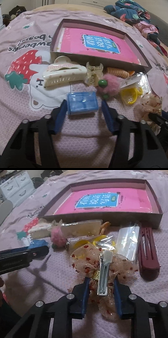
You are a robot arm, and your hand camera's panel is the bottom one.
Please compute the straight-line distance between the maroon hair clip at (x=148, y=252) and the pink book at (x=102, y=201). Answer in a sentence.
As the crow flies, the maroon hair clip at (x=148, y=252) to the pink book at (x=102, y=201) is 20.6 cm.
Give me the depth of the flat box at (x=154, y=196). Answer in a sentence.
The flat box at (x=154, y=196) appears at a camera distance of 18.1 cm.
Range to the sheer bow hair clip at (x=104, y=272)? Answer in a sentence.
Seen from the camera, the sheer bow hair clip at (x=104, y=272) lies at a depth of 11.1 cm.
For this image, determine the depth of pixel (x=41, y=252). Answer in a sentence.
Pixel (x=41, y=252) appears at a camera distance of 17.9 cm.
